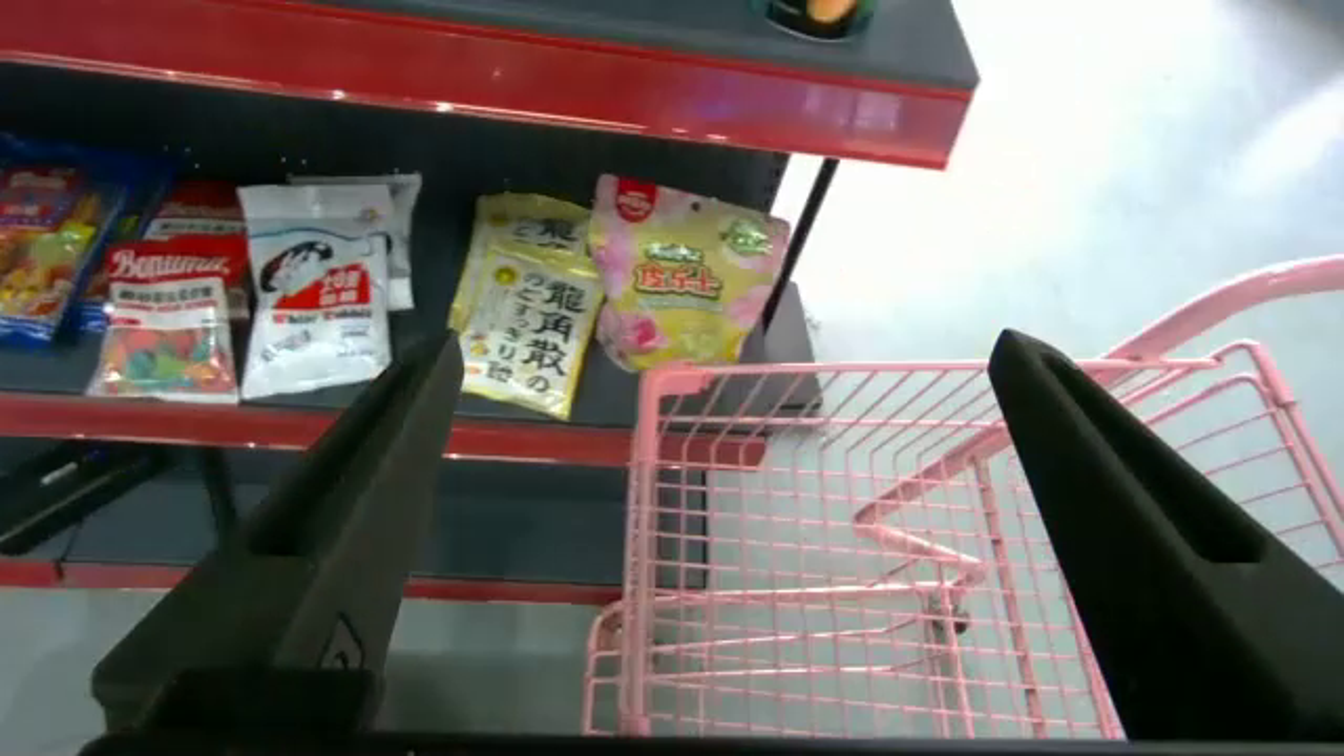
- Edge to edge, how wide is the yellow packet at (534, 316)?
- 12.2 cm
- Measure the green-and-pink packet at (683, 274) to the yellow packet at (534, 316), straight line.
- 18.0 cm
